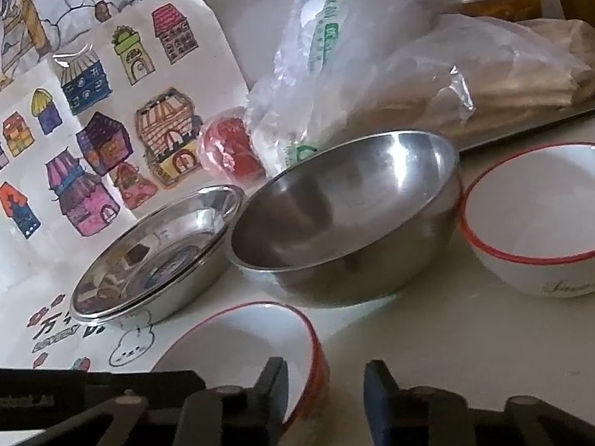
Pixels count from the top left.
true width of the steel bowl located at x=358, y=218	4.5 in.
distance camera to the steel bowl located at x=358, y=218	10.0 in.
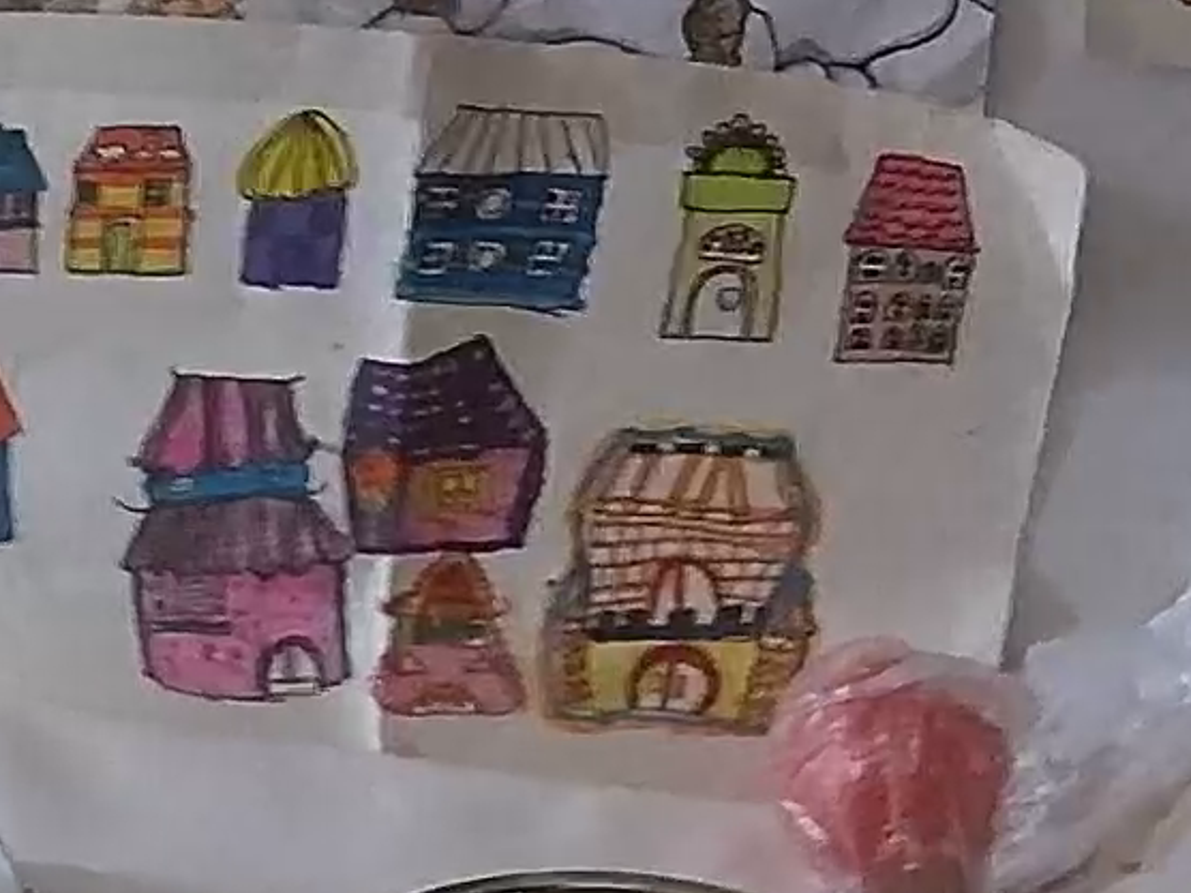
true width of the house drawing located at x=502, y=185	2.2 in.
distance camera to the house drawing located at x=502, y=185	17.8 in.
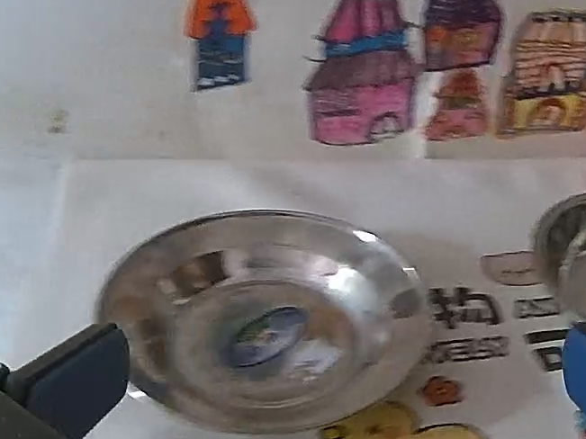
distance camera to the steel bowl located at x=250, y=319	13.4 in.
